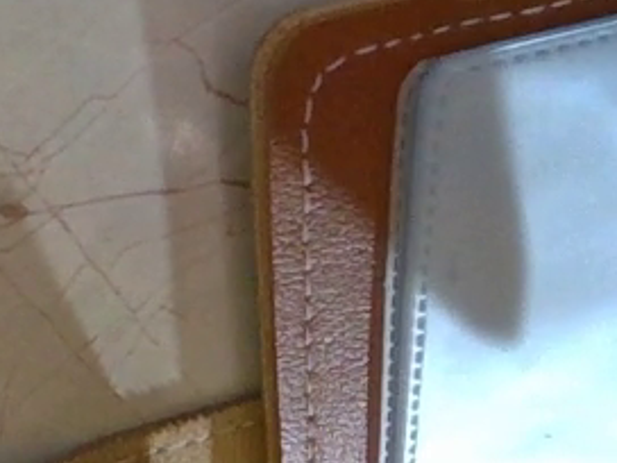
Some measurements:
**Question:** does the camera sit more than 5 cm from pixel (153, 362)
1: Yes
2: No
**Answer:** 1

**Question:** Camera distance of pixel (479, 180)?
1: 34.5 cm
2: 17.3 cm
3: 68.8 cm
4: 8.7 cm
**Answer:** 4

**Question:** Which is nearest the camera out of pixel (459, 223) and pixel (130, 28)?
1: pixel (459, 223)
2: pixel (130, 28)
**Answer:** 2

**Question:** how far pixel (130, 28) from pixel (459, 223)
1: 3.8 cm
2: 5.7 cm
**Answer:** 1

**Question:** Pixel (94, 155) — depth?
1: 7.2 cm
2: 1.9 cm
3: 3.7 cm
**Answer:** 1

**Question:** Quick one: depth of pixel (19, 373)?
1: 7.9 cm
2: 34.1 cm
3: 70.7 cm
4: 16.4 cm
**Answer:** 1

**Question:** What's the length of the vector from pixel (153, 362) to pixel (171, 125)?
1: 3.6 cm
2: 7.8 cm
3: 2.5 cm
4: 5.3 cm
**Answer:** 3

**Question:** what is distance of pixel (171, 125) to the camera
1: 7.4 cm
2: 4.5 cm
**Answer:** 1

